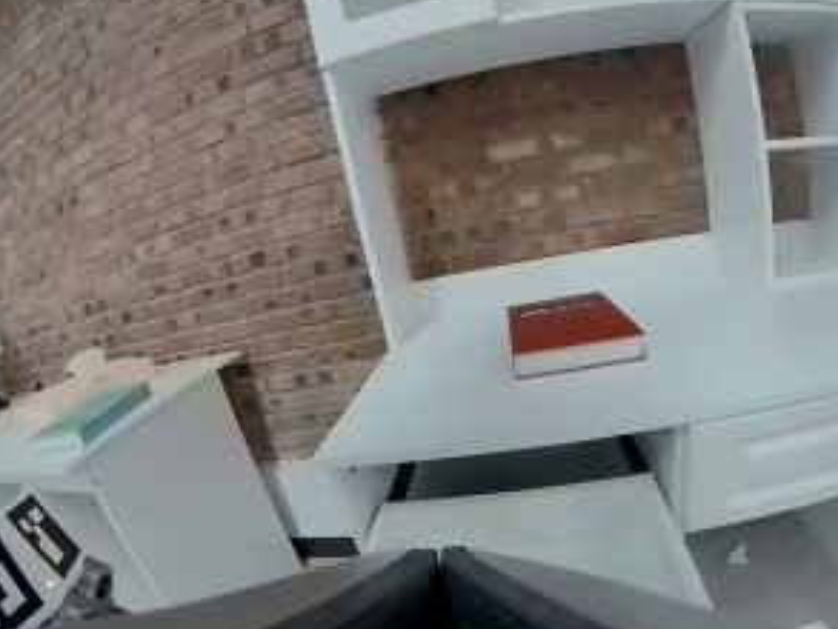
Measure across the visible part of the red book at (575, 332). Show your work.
Actual size ≈ 17.4 cm
Opposite edges: (509, 343), (634, 323)
Size in the image = √((634 - 509)² + (343 - 323)²) = 127 px
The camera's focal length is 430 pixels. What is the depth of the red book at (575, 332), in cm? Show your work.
Distance from the camera = focal length × actual size / size in the image = 430 × 17.4 / 127 = 58.9 cm
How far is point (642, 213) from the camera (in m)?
0.942
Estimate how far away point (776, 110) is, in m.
0.790
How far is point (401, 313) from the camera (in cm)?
84.4
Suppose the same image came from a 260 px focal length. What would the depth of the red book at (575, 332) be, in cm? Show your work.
Distance from the camera = focal length × actual size / size in the image = 260 × 17.4 / 127 = 35.6 cm
